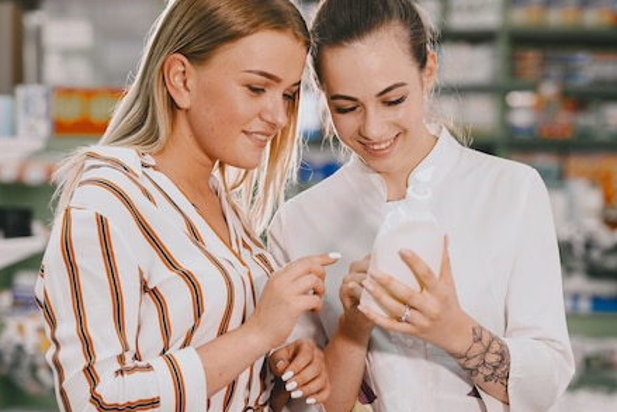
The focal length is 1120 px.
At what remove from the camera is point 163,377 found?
166cm

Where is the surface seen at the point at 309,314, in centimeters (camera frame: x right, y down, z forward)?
(0, 20, 204)

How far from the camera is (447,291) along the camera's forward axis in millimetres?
1710

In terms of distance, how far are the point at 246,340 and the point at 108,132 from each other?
0.47 metres

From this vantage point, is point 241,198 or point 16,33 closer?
point 241,198

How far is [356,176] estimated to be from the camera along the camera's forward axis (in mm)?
2081

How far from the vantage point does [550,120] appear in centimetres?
660

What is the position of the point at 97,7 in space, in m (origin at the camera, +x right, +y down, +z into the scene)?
(-1.70, -1.59, 9.16)

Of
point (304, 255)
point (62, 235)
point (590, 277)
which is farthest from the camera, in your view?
point (590, 277)

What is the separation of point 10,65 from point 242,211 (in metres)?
7.51

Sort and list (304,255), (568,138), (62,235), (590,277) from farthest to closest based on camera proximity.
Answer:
(568,138) > (590,277) > (304,255) > (62,235)

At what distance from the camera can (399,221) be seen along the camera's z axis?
171 cm

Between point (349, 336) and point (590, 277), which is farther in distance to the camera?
point (590, 277)

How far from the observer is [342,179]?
6.89ft

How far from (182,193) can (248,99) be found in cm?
19

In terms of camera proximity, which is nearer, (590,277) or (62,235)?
(62,235)

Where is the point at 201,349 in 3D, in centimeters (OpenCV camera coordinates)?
(-16, 22, 170)

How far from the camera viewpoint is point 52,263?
1.66 metres

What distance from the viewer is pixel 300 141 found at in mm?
2229

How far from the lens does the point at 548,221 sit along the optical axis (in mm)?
1928

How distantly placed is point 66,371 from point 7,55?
795 cm

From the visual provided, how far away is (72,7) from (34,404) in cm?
481

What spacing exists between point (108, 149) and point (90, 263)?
0.79 feet
